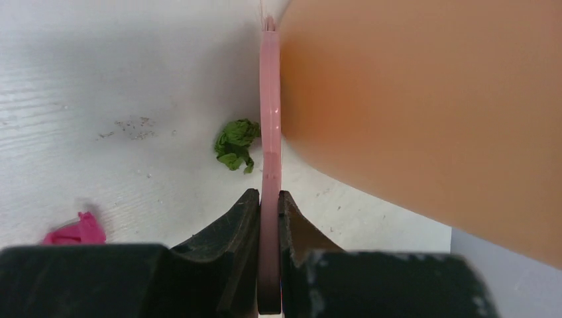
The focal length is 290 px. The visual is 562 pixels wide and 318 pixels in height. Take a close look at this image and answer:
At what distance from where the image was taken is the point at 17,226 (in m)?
0.181

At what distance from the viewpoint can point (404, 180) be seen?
0.168m

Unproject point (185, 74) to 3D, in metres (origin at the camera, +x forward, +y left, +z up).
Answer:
(0.221, 0.073, 0.068)

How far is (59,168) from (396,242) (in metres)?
0.452

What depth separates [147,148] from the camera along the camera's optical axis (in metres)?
0.216

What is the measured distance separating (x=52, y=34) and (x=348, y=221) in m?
0.346

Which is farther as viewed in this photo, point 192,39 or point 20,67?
point 192,39

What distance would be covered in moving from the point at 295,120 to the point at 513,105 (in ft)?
0.487

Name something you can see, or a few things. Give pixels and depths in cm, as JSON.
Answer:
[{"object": "pink brush", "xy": [269, 119], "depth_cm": 14.7}, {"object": "magenta scrap", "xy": [76, 230], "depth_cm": 19.3}, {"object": "orange bucket", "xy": [425, 112], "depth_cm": 14.1}]

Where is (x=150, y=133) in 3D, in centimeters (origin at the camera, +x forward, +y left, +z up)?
(21.5, 9.7, 2.2)

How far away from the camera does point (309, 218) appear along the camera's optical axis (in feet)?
1.096

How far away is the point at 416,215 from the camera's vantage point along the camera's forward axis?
484 mm

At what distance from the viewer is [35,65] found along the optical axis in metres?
0.170

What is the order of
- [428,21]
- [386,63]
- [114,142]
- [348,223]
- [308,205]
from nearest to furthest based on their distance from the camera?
[428,21]
[386,63]
[114,142]
[308,205]
[348,223]

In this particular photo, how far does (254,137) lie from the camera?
0.260 m

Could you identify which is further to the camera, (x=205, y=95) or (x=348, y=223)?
(x=348, y=223)

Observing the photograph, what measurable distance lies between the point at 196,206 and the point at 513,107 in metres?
0.222

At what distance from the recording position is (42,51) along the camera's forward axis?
0.171m
